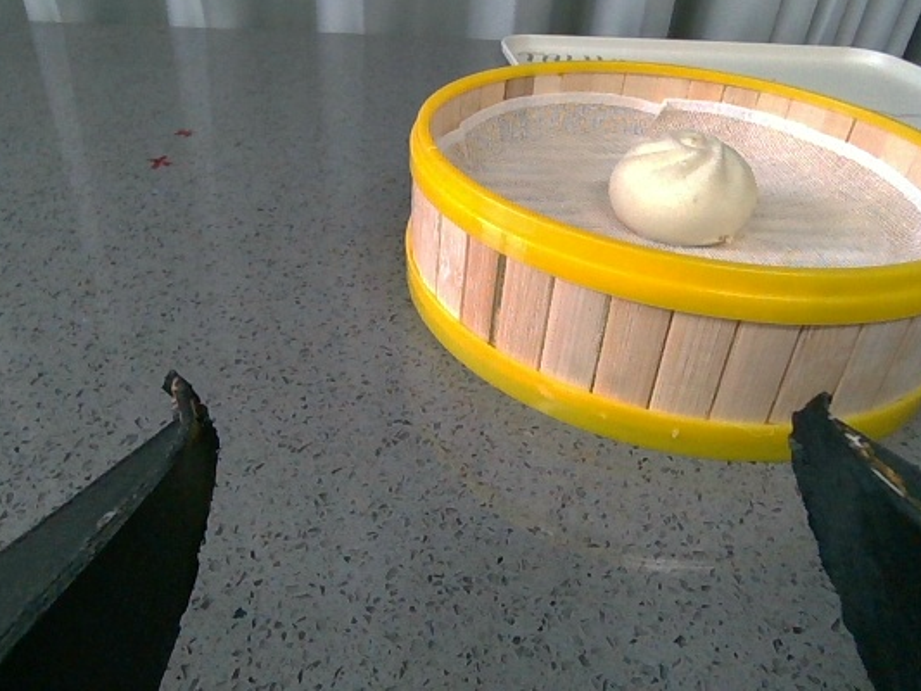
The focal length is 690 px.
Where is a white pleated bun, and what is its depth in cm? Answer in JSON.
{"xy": [683, 189], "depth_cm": 26.2}
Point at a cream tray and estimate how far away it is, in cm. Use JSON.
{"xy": [852, 73], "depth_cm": 66.7}
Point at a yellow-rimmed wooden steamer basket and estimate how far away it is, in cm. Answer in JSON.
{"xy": [645, 348], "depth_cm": 20.1}
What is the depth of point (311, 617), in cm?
16.5
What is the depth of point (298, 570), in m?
0.17
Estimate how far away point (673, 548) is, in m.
0.19
